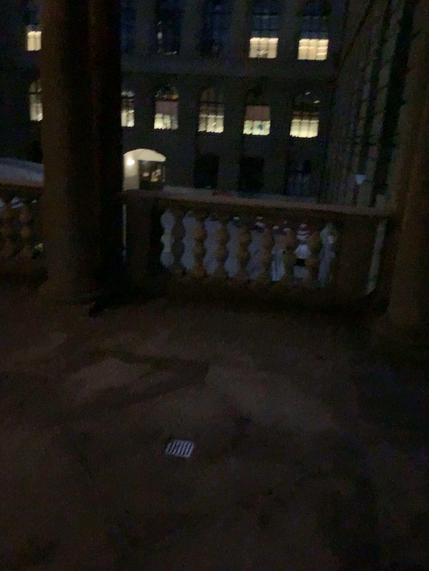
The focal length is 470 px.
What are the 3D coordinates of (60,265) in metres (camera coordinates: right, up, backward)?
(-1.32, 0.12, -4.09)

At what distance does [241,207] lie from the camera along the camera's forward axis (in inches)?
175

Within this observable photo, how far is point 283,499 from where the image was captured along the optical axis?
216cm

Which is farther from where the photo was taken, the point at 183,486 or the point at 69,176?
the point at 69,176

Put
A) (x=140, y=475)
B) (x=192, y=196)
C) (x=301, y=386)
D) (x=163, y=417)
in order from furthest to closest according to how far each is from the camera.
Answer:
(x=192, y=196) → (x=301, y=386) → (x=163, y=417) → (x=140, y=475)

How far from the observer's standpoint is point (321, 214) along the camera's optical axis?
432cm

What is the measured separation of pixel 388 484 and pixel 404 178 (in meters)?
2.73

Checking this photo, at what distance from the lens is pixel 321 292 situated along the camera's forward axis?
455 centimetres

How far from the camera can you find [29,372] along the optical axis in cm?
315

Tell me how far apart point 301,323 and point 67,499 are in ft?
8.65

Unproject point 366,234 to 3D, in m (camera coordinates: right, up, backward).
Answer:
(1.38, 0.41, -4.28)

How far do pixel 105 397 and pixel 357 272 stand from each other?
8.55 feet

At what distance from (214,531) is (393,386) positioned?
1.80 m

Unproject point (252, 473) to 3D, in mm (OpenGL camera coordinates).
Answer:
(190, -950, -2322)

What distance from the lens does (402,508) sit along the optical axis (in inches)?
84.0

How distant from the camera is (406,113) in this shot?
4.04 meters

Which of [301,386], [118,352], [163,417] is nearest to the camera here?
[163,417]

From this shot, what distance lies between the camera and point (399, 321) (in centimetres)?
373

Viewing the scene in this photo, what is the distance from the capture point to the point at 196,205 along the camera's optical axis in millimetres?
4527

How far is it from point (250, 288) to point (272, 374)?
4.92 feet

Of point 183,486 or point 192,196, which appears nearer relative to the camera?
point 183,486

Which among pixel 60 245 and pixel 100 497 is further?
pixel 60 245

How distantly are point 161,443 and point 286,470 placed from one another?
660mm
